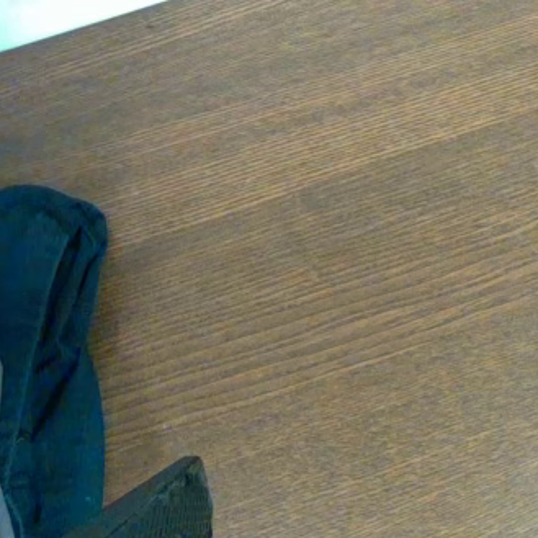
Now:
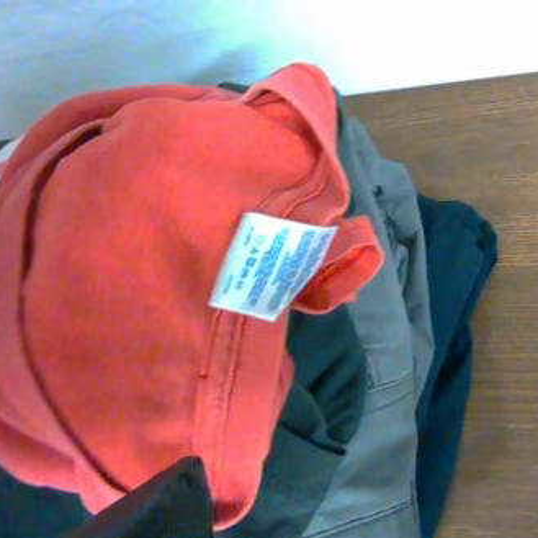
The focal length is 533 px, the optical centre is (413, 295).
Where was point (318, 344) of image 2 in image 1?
out of view
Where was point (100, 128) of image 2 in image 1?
out of view
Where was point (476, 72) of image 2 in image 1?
[43, 28]
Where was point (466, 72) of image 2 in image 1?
[30, 30]
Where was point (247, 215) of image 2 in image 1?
out of view
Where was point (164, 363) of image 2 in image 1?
out of view
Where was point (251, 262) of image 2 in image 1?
out of view
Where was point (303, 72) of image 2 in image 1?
out of view
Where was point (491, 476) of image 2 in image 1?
hidden
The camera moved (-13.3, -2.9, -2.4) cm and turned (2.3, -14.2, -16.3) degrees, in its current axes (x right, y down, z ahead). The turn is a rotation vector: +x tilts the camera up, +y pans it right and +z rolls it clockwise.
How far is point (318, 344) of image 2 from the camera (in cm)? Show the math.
In image 1: out of view, so can't triangulate
Estimated depth: about 23.3 cm
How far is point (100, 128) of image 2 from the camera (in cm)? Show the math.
In image 1: out of view, so can't triangulate
Estimated depth: about 20.6 cm
